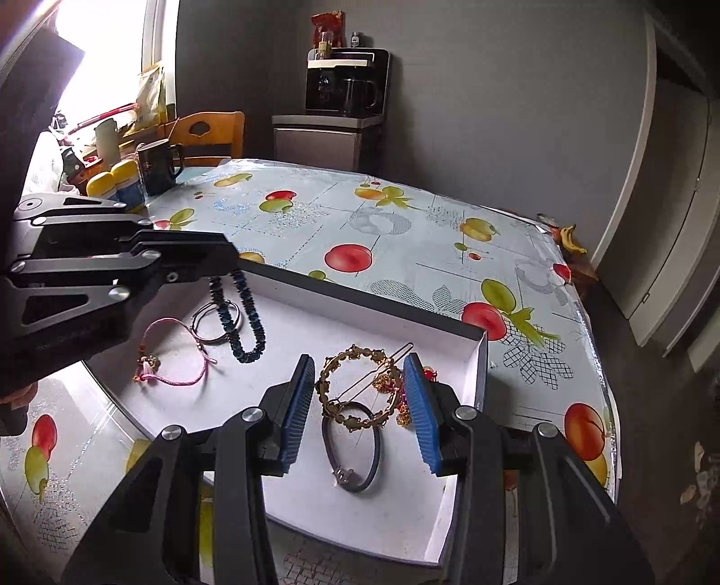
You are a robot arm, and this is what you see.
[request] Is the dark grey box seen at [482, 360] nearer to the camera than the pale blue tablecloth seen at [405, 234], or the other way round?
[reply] It's the dark grey box.
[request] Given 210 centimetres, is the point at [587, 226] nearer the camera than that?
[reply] yes
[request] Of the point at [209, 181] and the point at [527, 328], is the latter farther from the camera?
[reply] no
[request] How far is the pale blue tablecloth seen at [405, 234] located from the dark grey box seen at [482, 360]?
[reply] Straight line: 23.3 centimetres.
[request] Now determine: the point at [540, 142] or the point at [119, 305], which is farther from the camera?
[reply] The farther one is the point at [540, 142].
